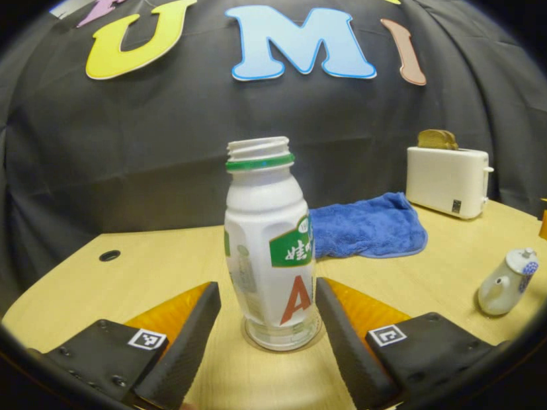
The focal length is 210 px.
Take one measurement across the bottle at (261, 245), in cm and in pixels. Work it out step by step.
True size ≈ 5.3 cm
Opposite edges: (224, 250), (313, 240)
Apparent size = √((313 − 224)² + (250 − 240)²) = 90 px
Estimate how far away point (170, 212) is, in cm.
51.0
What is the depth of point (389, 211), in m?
0.390
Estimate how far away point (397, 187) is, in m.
0.533
